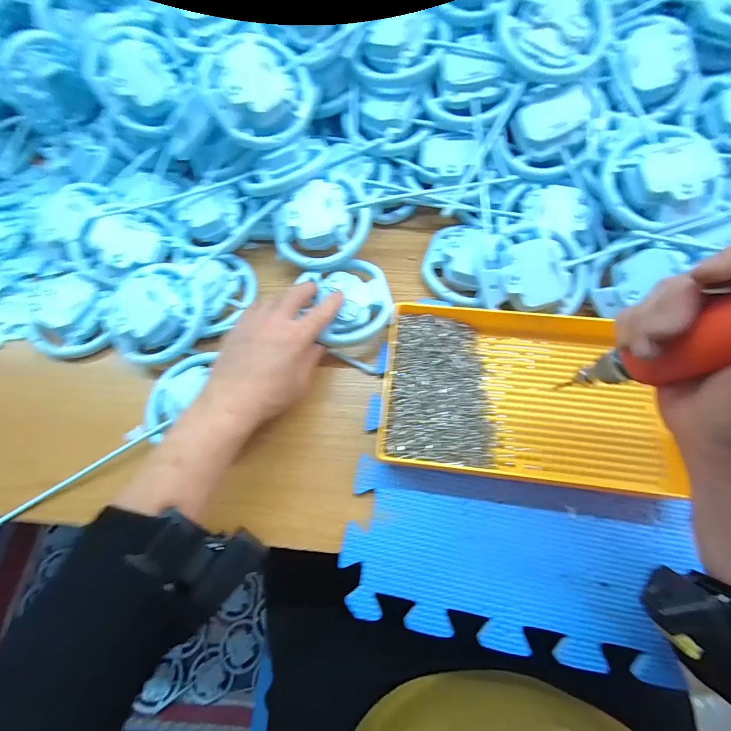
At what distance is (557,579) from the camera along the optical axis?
0.275 meters

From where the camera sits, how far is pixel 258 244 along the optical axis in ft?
1.388

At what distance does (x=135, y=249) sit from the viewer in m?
0.377

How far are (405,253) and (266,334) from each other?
8.13 inches

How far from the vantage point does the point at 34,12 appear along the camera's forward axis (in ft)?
1.398

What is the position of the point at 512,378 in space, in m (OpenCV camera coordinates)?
(0.137, 0.012, 0.327)

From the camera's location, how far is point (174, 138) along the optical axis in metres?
0.385

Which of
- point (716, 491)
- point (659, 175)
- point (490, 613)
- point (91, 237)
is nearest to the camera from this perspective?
point (716, 491)

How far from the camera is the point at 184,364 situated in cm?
34.3

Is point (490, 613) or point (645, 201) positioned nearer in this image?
point (490, 613)

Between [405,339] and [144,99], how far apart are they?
39.2 cm

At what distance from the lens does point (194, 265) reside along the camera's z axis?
36.9 centimetres

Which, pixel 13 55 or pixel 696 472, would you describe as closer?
pixel 696 472

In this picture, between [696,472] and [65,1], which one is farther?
[65,1]

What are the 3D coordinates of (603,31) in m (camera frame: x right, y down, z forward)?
(0.231, -0.324, 0.343)

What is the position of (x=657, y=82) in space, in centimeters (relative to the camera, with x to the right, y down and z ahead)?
(28.7, -27.8, 34.7)

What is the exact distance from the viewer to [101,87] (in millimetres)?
381

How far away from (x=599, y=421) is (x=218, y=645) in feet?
3.382

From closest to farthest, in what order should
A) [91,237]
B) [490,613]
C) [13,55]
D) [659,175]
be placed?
1. [490,613]
2. [659,175]
3. [91,237]
4. [13,55]

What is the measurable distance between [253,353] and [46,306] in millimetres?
275

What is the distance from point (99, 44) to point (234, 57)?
0.581ft

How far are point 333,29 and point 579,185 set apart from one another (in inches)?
11.77

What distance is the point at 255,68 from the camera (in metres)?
0.332
